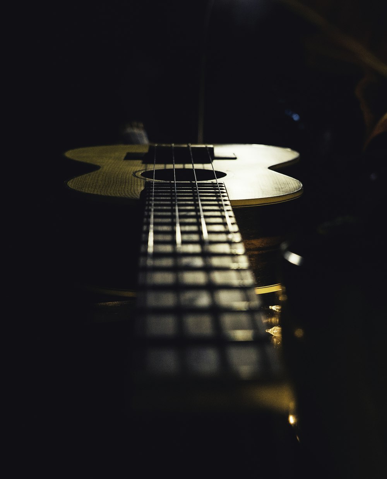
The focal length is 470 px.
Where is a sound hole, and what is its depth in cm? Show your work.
Position in the image: (182, 175)
Edge pixels: (141, 174), (225, 175)
Size in pixels = √((225 - 141)² + (175 - 174)²) = 84 px
Physical size ≈ 6.2 cm
Distance = focal length × physical size / size in pixels = 470 × 6.2 / 84 = 34.7 cm
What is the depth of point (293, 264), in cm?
19.7
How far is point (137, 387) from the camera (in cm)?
14.4
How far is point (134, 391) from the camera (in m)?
0.144
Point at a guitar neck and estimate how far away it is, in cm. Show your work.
Position in the image: (197, 298)
Edge pixels: (182, 183), (211, 402)
Size in pixels = √((211 - 182)² + (402 - 183)²) = 221 px
Physical size ≈ 8.1 cm
Distance = focal length × physical size / size in pixels = 470 × 8.1 / 221 = 17.2 cm
